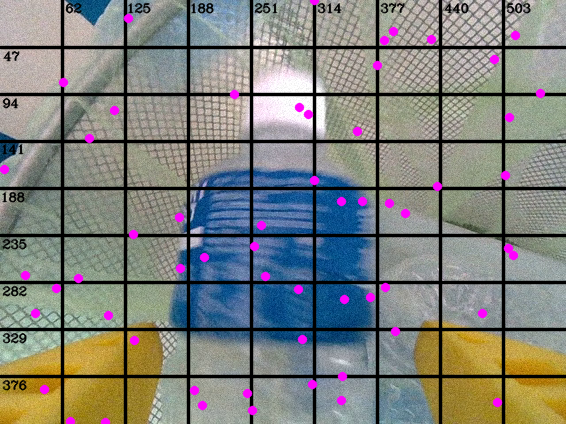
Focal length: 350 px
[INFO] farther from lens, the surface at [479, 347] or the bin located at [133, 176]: the bin located at [133, 176]
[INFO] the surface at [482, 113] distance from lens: 151 mm
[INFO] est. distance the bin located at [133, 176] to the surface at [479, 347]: 131 mm
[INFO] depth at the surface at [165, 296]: 167 mm
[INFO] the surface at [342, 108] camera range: 170 mm
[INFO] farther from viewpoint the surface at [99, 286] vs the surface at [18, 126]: the surface at [18, 126]
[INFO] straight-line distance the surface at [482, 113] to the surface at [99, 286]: 177 mm
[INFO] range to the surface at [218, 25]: 123 mm
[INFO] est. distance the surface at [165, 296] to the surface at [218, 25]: 121 mm
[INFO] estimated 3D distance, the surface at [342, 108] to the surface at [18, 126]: 285 mm
